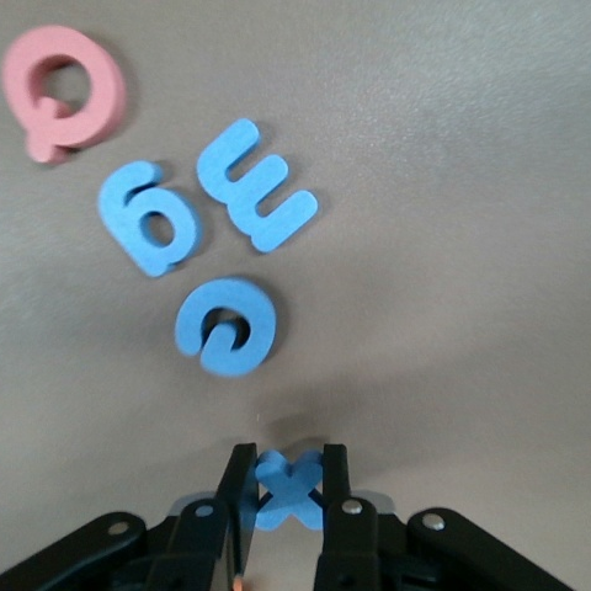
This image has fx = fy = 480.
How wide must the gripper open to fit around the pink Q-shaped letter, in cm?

3.4 cm

